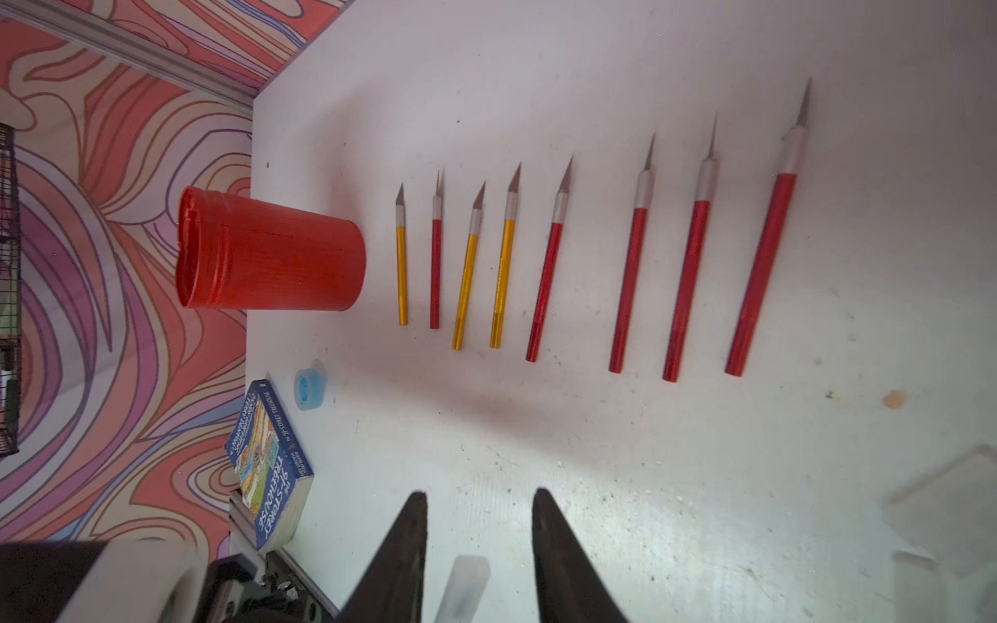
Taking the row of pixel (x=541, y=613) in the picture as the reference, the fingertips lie above it.
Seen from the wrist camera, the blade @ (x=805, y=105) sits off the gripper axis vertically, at 0.096 meters up.
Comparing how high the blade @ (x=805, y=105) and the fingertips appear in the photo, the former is higher.
